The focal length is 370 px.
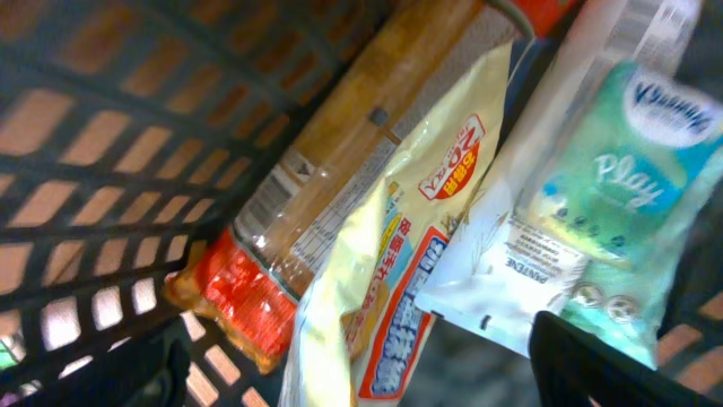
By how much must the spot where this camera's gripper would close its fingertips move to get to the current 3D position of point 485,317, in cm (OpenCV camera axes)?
(6.1, 2.2, 8.5)

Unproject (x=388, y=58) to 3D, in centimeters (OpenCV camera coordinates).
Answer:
(1.3, -7.8, 19.7)

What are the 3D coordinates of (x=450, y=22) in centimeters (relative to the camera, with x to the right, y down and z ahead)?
(4.4, -9.3, 18.6)

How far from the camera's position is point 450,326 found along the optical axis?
9.01 inches

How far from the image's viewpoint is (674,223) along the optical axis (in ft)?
0.55

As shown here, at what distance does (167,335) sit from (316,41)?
0.15 meters

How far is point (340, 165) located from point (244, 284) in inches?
3.49

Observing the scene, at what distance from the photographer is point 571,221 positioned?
6.59 inches

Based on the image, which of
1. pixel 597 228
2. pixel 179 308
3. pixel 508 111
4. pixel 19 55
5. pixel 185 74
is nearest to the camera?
pixel 19 55

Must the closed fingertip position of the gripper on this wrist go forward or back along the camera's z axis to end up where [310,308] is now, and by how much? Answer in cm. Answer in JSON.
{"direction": "forward", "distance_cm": 3.2}

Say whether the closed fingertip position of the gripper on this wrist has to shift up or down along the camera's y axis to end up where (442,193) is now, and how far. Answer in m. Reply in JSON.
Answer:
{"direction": "up", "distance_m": 0.039}

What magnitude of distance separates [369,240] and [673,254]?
0.15 meters

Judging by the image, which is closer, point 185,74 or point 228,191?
point 185,74

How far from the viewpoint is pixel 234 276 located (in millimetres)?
215

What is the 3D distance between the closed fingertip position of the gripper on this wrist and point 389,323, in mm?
81

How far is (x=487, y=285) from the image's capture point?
182 millimetres

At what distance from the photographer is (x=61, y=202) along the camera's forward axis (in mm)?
146

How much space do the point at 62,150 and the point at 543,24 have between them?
0.711 ft

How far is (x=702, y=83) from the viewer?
7.82 inches

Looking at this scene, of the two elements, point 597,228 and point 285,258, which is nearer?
point 597,228

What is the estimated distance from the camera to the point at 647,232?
0.16 meters

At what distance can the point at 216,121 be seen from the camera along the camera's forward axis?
177mm

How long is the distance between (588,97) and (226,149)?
0.18 metres

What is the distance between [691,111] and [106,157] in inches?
9.65

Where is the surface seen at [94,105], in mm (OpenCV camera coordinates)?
(-93, -34, 126)

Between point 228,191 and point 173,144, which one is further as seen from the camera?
point 228,191

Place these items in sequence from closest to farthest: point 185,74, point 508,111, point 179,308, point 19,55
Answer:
point 19,55 → point 185,74 → point 508,111 → point 179,308
